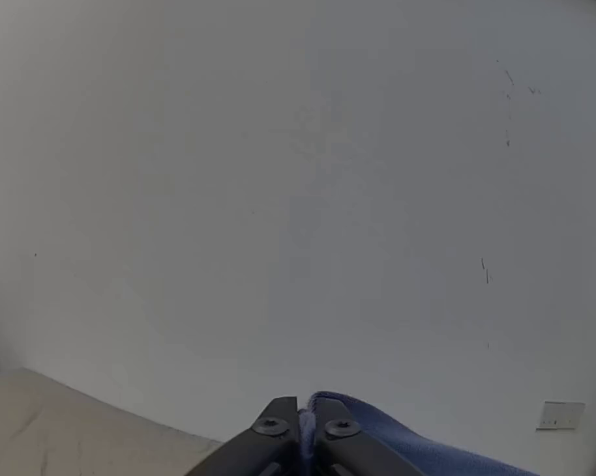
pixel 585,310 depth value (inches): 35.2
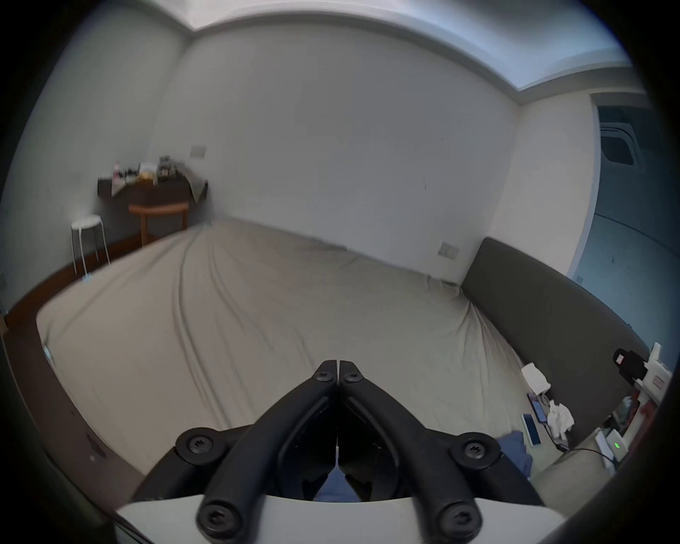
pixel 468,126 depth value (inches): 41.4
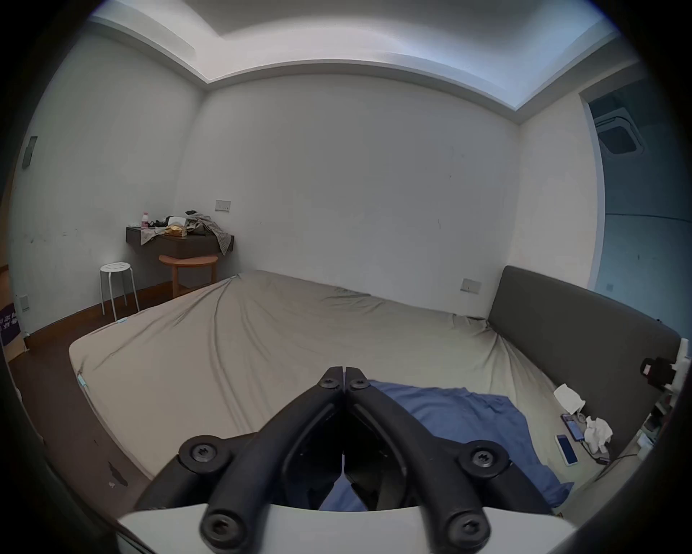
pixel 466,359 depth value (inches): 32.7
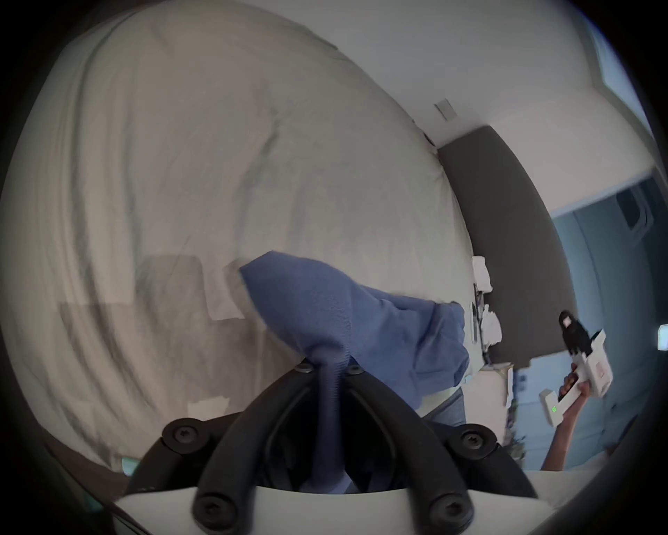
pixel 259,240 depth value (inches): 6.5
